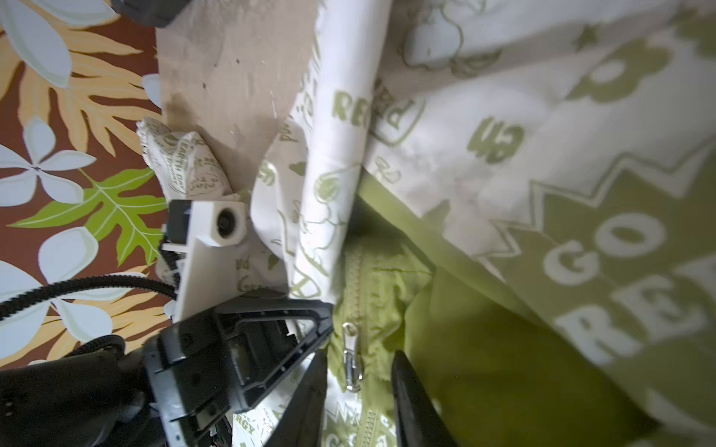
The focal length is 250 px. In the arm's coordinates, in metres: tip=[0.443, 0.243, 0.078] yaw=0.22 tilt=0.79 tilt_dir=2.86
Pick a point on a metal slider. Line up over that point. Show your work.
Metal slider: at (351, 357)
Going straight down, the gripper lands at: (403, 331)
Error right in the picture ~ -0.023 m
Error up in the picture ~ -0.017 m
Picture right, in the arm's axes = (cos(yaw), sin(yaw)) = (cos(0.22), sin(0.22)) = (0.976, 0.218)
Picture up, in the arm's axes = (-sin(yaw), cos(yaw)) = (-0.218, 0.976)
Move = error right * picture right + error up * picture up = -0.023 * (0.976, 0.218) + (-0.017) * (-0.218, 0.976) = (-0.019, -0.022) m
New position = tip + move = (0.443, 0.243) + (-0.019, -0.022) = (0.424, 0.221) m
Length of the move = sqrt((-0.019)**2 + (-0.022)**2) = 0.029 m
Lined up before moving (within 0.02 m)? 0.029 >= 0.02, so no
